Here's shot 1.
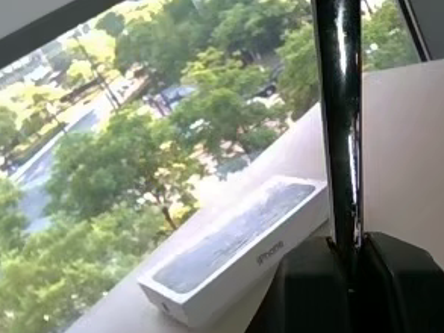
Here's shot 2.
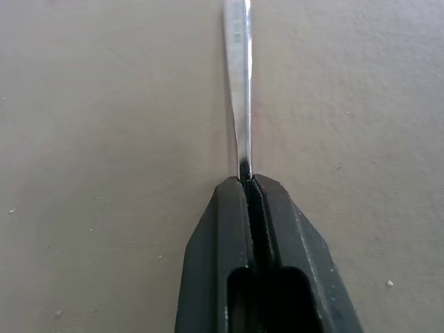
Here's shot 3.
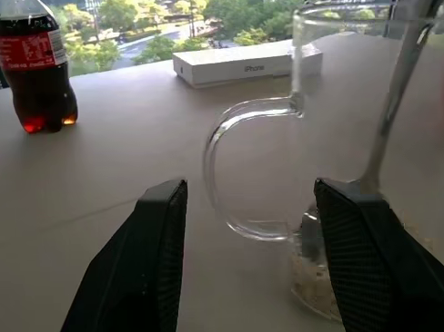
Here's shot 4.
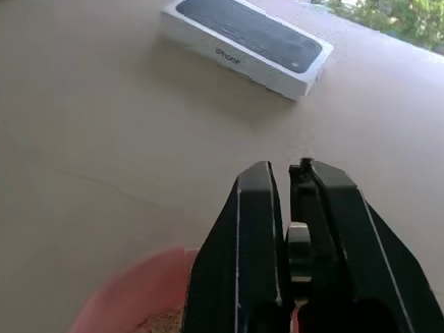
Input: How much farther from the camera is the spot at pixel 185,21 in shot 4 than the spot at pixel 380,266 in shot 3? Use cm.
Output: 36.5 cm
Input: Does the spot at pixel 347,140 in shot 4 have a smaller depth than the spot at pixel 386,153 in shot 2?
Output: No
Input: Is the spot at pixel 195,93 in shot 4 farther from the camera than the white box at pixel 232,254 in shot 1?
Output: No
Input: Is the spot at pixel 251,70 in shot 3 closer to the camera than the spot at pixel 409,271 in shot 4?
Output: No
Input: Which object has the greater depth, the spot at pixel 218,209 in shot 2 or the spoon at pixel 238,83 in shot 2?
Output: The spoon at pixel 238,83 in shot 2
